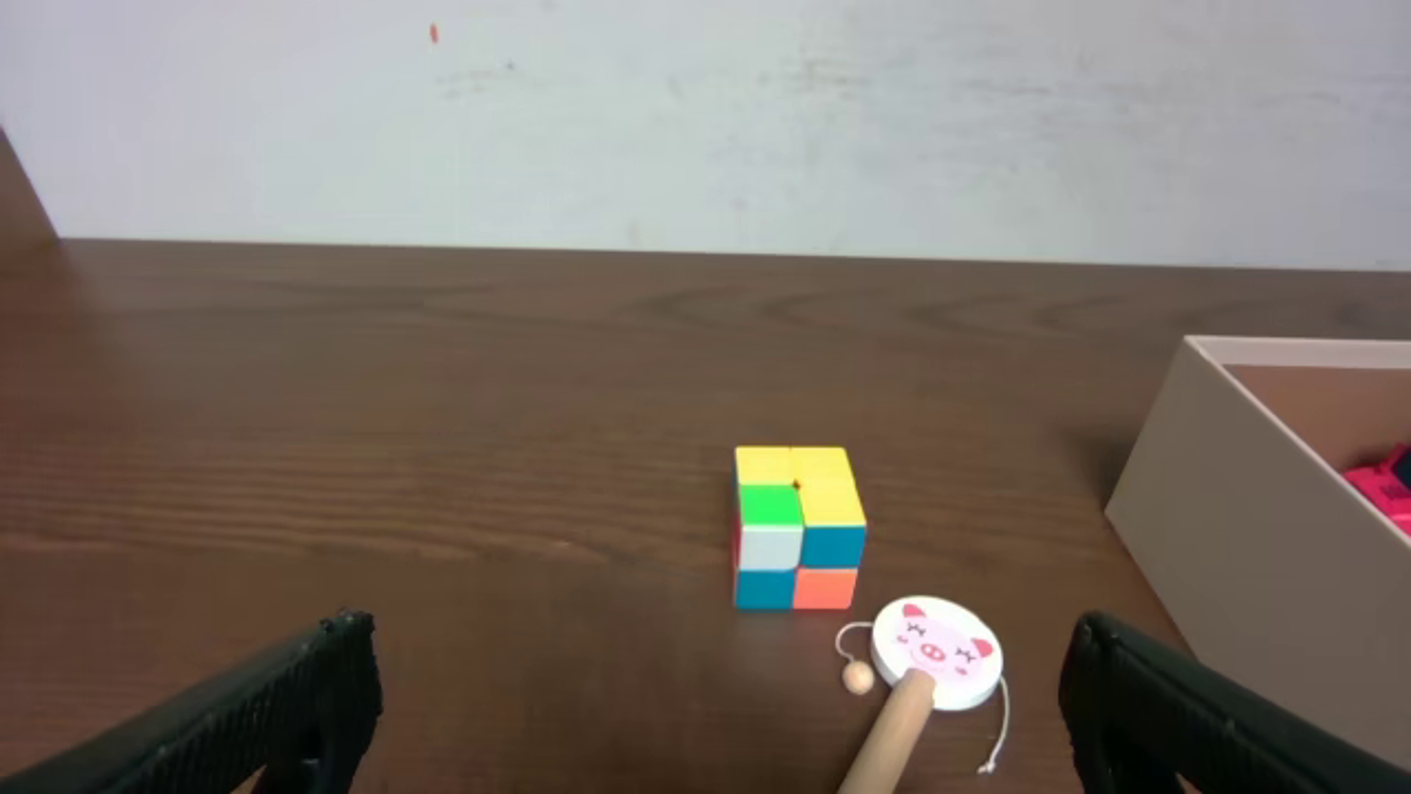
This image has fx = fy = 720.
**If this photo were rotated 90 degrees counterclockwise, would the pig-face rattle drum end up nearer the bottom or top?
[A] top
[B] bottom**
A

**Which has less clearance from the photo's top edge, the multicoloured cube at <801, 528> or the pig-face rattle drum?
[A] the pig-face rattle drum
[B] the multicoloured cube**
B

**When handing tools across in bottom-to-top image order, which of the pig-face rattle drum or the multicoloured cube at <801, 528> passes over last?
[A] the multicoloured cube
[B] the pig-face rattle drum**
A

